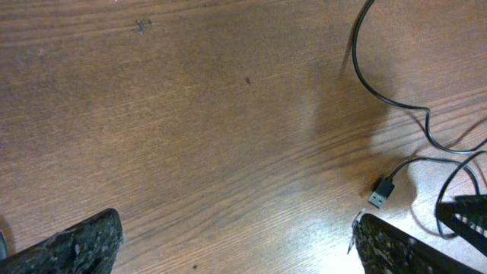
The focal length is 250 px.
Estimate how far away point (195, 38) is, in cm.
19.8
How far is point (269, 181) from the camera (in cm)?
21.8
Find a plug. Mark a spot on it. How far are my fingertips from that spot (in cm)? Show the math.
Where the fingertips would meet: pixel (241, 225), depth ≈ 9.5 cm
Plug: pixel (381, 193), depth ≈ 24.2 cm
Ahead = object depth − fingertip depth = 24.2 − 9.5 = 14.7 cm
Right of the fingertips ≈ 13.6 cm
Down from the fingertips ≈ 2.1 cm
Distance = √(ahead² + right² + down²) = √(14.7² + 13.6² + 2.1²) = 20.1 cm
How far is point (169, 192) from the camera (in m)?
0.193
